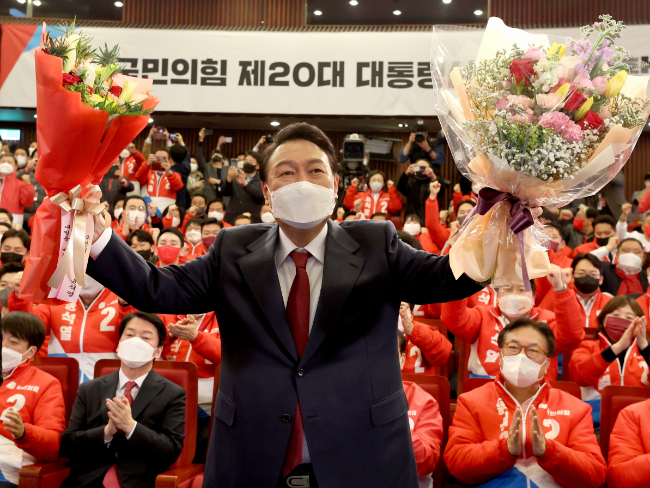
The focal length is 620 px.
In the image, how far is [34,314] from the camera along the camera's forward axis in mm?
2957

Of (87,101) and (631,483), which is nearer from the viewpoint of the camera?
(87,101)

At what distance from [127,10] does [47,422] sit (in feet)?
26.5

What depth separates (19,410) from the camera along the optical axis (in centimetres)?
275

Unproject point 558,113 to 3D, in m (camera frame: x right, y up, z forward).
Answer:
(0.45, 0.25, 1.20)

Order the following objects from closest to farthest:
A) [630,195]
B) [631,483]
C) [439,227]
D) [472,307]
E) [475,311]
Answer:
[631,483] < [475,311] < [472,307] < [439,227] < [630,195]

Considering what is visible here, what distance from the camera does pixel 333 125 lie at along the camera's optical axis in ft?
32.8

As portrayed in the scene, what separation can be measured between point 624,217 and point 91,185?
6.06 meters

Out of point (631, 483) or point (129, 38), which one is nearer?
point (631, 483)

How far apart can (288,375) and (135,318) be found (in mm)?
1921

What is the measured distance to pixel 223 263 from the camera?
1416 millimetres

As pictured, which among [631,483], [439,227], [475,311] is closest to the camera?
[631,483]

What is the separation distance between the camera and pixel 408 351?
139 inches

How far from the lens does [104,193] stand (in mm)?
7226

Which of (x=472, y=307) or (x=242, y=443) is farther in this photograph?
(x=472, y=307)

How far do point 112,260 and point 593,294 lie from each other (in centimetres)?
367

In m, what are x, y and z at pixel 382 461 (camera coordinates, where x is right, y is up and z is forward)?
(0.12, -0.44, 1.26)

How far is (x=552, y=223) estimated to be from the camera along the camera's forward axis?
5636 mm

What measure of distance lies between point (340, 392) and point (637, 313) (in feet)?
9.05

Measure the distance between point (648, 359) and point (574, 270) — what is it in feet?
3.93

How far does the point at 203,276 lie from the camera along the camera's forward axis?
141 centimetres

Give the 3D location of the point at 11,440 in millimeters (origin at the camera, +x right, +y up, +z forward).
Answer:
(-1384, -867, 2721)

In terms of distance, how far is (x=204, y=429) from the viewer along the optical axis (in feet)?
10.6
